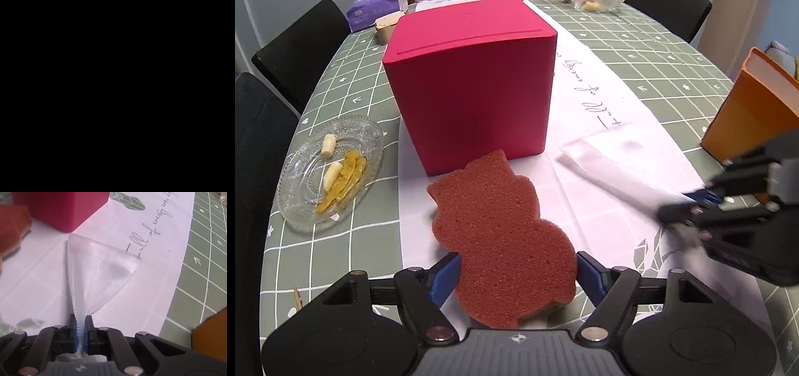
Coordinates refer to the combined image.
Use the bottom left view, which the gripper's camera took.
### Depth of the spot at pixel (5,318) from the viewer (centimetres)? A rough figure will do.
15cm

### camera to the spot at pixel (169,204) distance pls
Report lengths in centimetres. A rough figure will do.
33cm

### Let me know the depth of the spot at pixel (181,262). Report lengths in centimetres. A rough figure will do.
25cm

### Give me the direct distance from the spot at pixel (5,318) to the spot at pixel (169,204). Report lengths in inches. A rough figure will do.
14in

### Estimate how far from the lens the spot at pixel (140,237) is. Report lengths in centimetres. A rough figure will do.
25cm

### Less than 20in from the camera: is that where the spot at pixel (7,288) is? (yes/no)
yes

